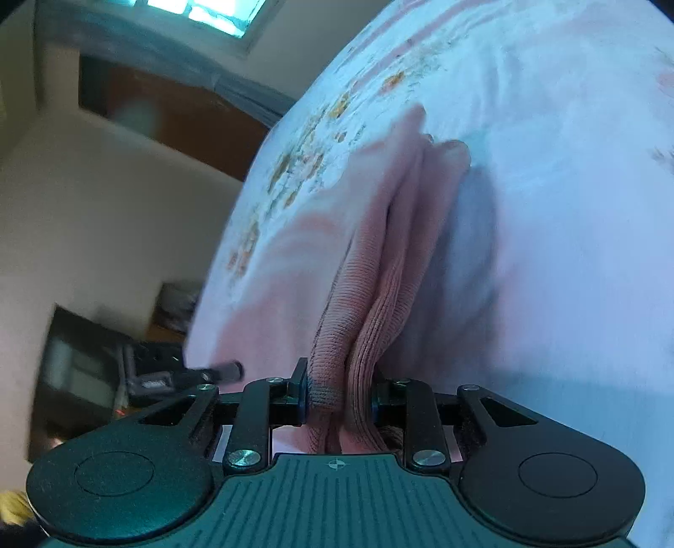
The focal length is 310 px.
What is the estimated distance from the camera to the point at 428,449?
0.06m

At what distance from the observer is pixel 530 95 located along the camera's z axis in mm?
143

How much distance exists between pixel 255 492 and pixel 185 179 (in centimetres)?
254.4

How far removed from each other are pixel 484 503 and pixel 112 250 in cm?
241.4

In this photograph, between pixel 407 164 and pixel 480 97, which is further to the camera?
pixel 480 97

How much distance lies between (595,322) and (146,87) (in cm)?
249.5

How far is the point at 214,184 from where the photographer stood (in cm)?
225.8

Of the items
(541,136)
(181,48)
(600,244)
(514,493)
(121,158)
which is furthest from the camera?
(121,158)

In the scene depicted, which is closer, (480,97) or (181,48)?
(480,97)

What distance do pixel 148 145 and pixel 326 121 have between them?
7.527 feet

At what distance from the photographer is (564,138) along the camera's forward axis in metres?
0.12

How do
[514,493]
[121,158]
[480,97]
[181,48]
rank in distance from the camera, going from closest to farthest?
[514,493] → [480,97] → [181,48] → [121,158]

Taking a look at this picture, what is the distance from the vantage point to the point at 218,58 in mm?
1349

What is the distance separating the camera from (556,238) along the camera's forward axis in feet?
0.39

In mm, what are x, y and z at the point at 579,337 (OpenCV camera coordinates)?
(98, 18, 98)

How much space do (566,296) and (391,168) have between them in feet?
0.31

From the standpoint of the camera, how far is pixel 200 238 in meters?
2.17

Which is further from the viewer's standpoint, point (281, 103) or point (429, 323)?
point (281, 103)

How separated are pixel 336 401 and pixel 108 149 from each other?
8.773 ft

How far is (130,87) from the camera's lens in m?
1.52

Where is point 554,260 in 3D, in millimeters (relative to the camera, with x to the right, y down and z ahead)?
(99, -15, 117)

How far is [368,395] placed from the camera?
10.7 cm

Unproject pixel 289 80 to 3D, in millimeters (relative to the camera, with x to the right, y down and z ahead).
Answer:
(-269, -1237, 1516)
